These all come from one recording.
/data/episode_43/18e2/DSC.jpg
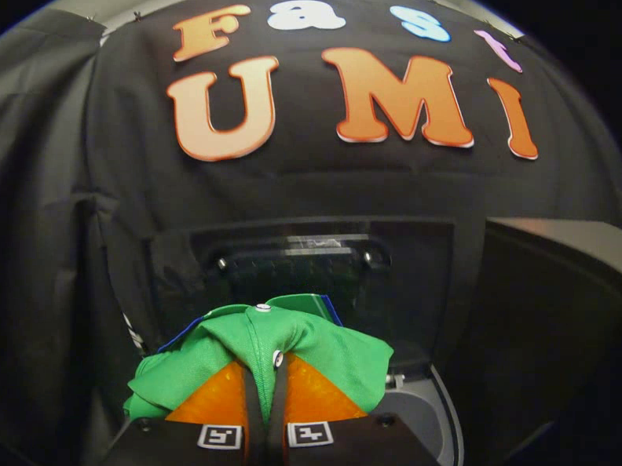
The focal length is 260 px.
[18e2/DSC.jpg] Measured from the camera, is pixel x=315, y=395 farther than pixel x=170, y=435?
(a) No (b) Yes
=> (b) Yes
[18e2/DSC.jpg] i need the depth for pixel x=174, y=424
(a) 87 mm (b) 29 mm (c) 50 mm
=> (c) 50 mm
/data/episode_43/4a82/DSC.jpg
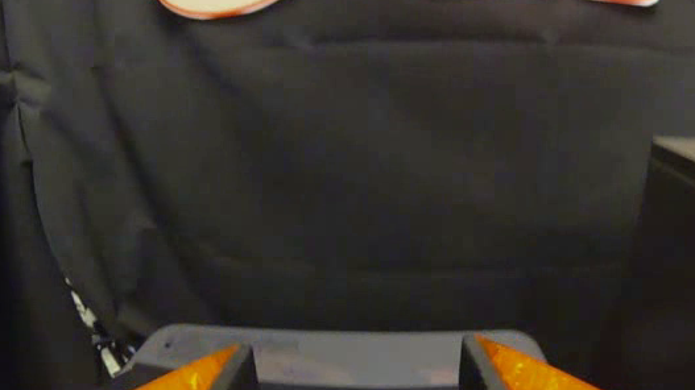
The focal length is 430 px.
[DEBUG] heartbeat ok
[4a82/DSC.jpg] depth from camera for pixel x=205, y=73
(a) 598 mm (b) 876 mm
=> (a) 598 mm
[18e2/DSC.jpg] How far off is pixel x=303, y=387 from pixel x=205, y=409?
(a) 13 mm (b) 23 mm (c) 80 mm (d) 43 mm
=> (d) 43 mm
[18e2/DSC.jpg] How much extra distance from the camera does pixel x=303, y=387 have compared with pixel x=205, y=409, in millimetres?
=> 25 mm
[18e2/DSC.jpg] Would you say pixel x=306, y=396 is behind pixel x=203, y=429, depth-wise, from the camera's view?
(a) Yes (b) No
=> (a) Yes
